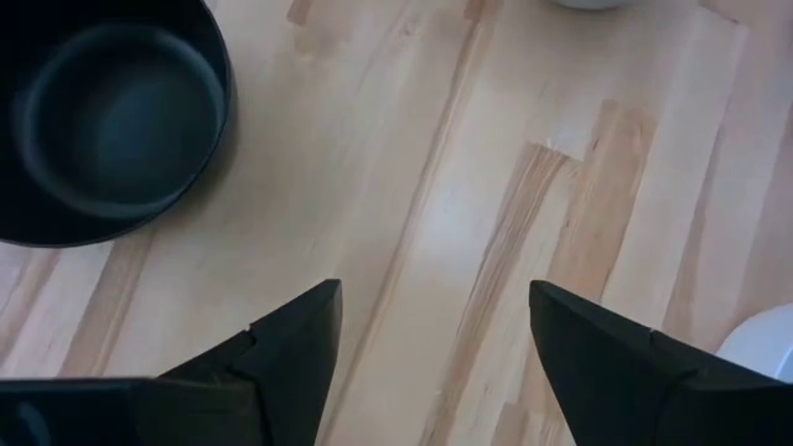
In this image, the black bowl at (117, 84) sits on the gripper's left.
To bring the jaws onto the black bowl vertically in the wrist view, the gripper should travel 5.5 centimeters up.
